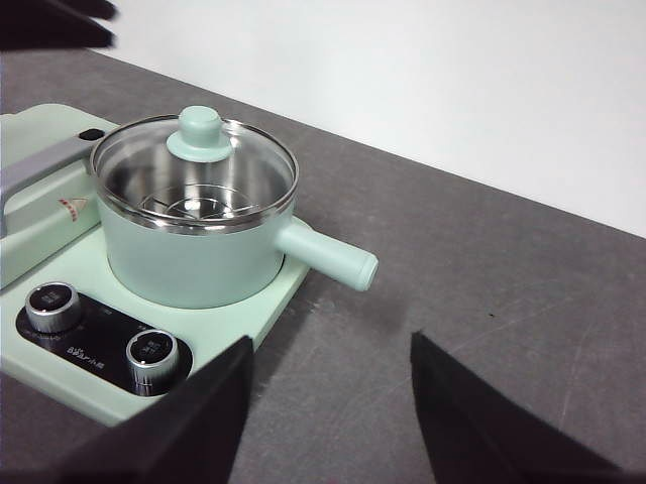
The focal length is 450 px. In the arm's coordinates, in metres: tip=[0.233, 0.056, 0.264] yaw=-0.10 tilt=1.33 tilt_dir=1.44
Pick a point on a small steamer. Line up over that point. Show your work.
Small steamer: pixel (192, 262)
Spot straight below the gripper: below the picture
Gap right in the picture ≈ -0.086 m
Gap up in the picture ≈ 0.181 m
Picture right, in the arm's axes = (cos(yaw), sin(yaw)) = (cos(-0.10), sin(-0.10)) = (0.995, -0.100)
Picture up, in the arm's axes = (-sin(yaw), cos(yaw)) = (0.100, 0.995)
Move = gap right * picture right + gap up * picture up = -0.086 * (0.995, -0.100) + 0.181 * (0.100, 0.995) = (-0.067, 0.189) m
New position = tip + move = (0.233, 0.056) + (-0.067, 0.189) = (0.166, 0.245) m
Distance to move = sqrt((-0.067)^2 + 0.189^2) = 0.201 m
Lined up before moving (within 0.02 m)? 0.201 >= 0.02, so no
